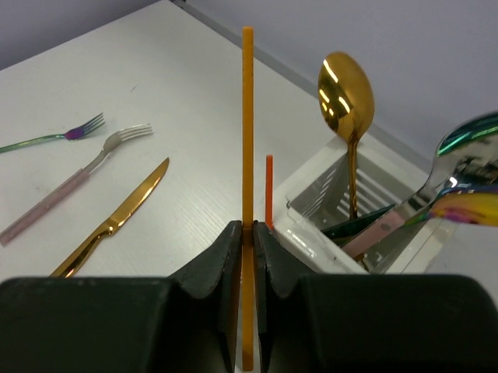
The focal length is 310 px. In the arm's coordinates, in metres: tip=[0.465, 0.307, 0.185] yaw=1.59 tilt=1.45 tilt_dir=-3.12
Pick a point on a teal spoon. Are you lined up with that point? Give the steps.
Teal spoon: pixel (467, 136)
Going straight down, the gripper lands at: (246, 228)
Offset right in the picture ≈ 0.111 m
Offset up in the picture ≈ 0.040 m
Picture right, in the arm's axes = (cos(yaw), sin(yaw)) = (cos(1.59), sin(1.59)) = (-0.019, 1.000)
Picture up, in the arm's axes = (-sin(yaw), cos(yaw)) = (-1.000, -0.019)
Move = offset right × picture right + offset up × picture up = 0.111 × (-0.019, 1.000) + 0.040 × (-1.000, -0.019) = (-0.042, 0.110) m
Goal = tip + move = (0.465, 0.307) + (-0.042, 0.110) = (0.423, 0.417) m
Length of the move = √((-0.042)² + 0.110²) = 0.118 m
Lined up (within 0.02 m)? 0.118 ≥ 0.02, so no
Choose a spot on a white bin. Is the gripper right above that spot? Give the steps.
White bin: pixel (311, 233)
Going straight down, the gripper lands at: (246, 228)
Offset right in the picture ≈ 0.042 m
Offset up in the picture ≈ 0.020 m
Picture right, in the arm's axes = (cos(yaw), sin(yaw)) = (cos(1.59), sin(1.59)) = (-0.019, 1.000)
Picture up, in the arm's axes = (-sin(yaw), cos(yaw)) = (-1.000, -0.019)
Move = offset right × picture right + offset up × picture up = 0.042 × (-0.019, 1.000) + 0.020 × (-1.000, -0.019) = (-0.021, 0.042) m
Goal = tip + move = (0.465, 0.307) + (-0.021, 0.042) = (0.444, 0.349) m
Length of the move = √((-0.021)² + 0.042²) = 0.047 m
Lined up (within 0.02 m)? 0.047 ≥ 0.02, so no
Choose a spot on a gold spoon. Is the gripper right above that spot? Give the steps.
Gold spoon: pixel (347, 93)
Going straight down, the gripper lands at: (246, 228)
Offset right in the picture ≈ 0.074 m
Offset up in the picture ≈ 0.117 m
Picture right, in the arm's axes = (cos(yaw), sin(yaw)) = (cos(1.59), sin(1.59)) = (-0.019, 1.000)
Picture up, in the arm's axes = (-sin(yaw), cos(yaw)) = (-1.000, -0.019)
Move = offset right × picture right + offset up × picture up = 0.074 × (-0.019, 1.000) + 0.117 × (-1.000, -0.019) = (-0.118, 0.072) m
Goal = tip + move = (0.465, 0.307) + (-0.118, 0.072) = (0.347, 0.379) m
Length of the move = √((-0.118)² + 0.072²) = 0.138 m
Lined up (within 0.02 m)? 0.138 ≥ 0.02, so no
